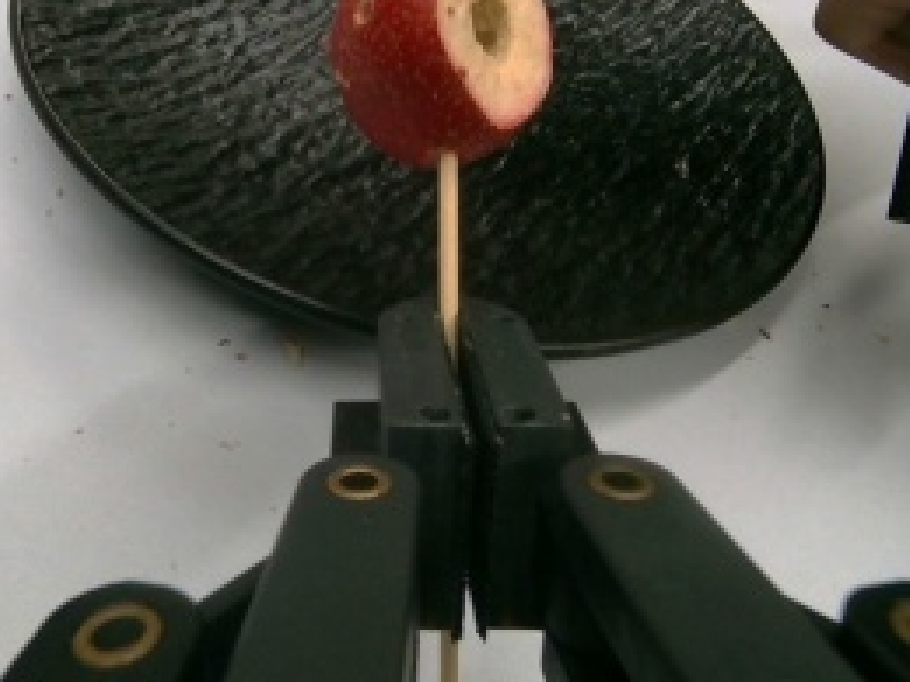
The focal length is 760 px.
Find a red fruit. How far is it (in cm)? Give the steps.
Position in the image: (442, 29)
Endpoints: (337, 78), (543, 10)
Apparent size = sqrt((543 - 337)^2 + (78 - 10)^2) = 217 px
Physical size: about 2.7 cm
Depth = focal length * physical size / apparent size = 760 * 2.7 / 217 = 9.5 cm
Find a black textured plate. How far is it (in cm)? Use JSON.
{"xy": [642, 208], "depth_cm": 18.3}
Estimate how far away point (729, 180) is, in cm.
19.1
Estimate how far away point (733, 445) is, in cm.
16.3
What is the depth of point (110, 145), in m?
0.15
